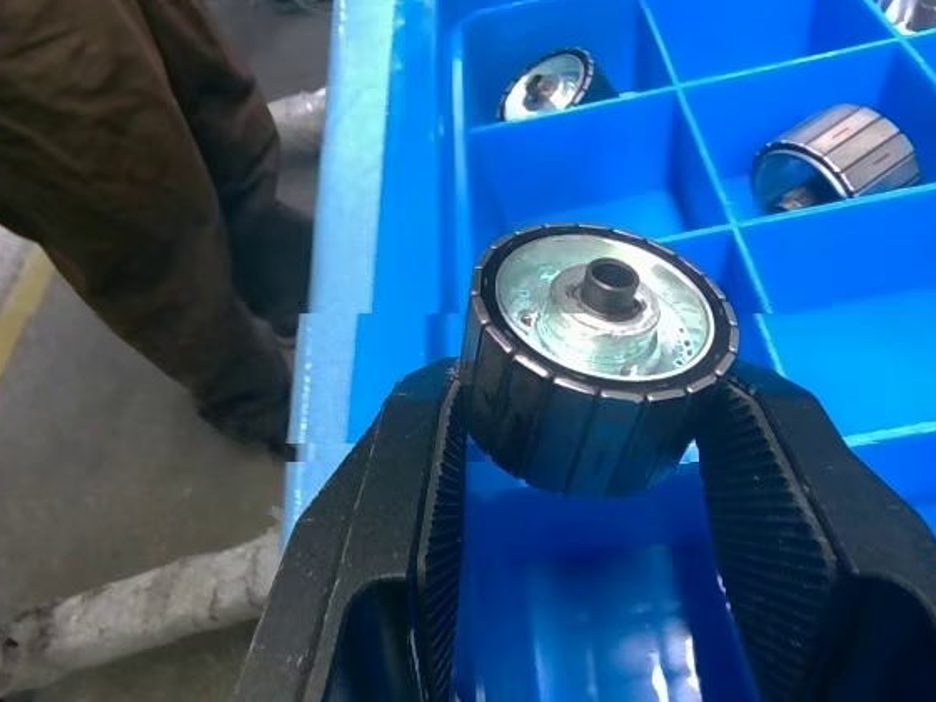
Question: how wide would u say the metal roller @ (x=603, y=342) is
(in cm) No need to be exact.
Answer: Around 3 cm.

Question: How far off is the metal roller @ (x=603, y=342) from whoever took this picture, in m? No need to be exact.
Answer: Around 0.08 m.

